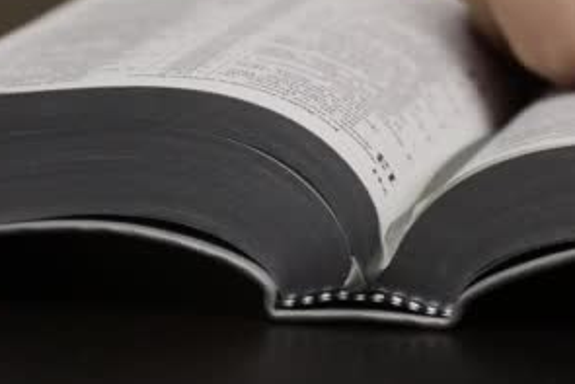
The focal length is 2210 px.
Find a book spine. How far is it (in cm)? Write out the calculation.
Pixel: (367, 303)
Edges: (277, 299), (453, 307)
Size in the image = √((453 − 277)² + (307 − 299)²) = 176 px
Actual size ≈ 3.2 cm
Distance = focal length × actual size / size in the image = 2210 × 3.2 / 176 = 40.2 cm
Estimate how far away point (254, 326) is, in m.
0.400
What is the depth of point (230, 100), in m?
0.437
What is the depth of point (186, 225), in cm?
39.7
